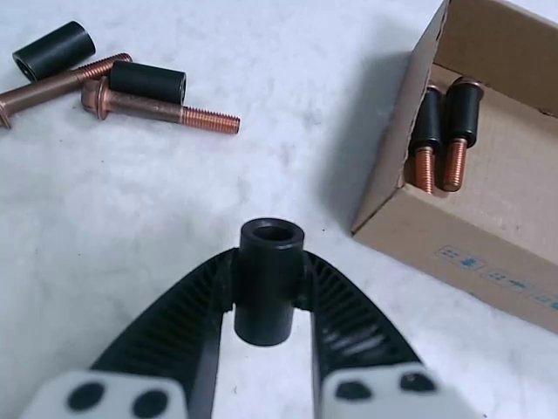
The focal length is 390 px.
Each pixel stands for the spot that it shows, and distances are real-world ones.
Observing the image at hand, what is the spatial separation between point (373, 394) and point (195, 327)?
0.142ft

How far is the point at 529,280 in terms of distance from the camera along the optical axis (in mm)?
156

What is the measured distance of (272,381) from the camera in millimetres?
153

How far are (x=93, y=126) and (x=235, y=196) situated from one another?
78mm

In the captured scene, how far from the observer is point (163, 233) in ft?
0.57

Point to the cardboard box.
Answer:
(488, 218)

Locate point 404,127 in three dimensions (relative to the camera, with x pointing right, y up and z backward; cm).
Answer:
(5.2, 3.8, -18.1)

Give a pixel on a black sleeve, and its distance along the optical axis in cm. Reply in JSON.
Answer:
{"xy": [268, 280], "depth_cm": 11.8}

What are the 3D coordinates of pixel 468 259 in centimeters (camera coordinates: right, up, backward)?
(7.3, -2.0, -16.0)

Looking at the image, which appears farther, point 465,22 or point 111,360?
point 465,22

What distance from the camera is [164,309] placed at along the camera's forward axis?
0.326 ft

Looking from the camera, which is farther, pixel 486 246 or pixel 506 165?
pixel 506 165

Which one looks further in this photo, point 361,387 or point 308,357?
point 308,357

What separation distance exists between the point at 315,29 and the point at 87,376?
0.24 meters

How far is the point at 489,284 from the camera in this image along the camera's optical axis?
169mm

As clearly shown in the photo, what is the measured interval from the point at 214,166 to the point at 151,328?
115 mm

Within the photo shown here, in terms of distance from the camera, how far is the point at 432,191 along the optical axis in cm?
19.8

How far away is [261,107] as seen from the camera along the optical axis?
22.0cm

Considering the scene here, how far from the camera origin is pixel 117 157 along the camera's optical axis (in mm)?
188
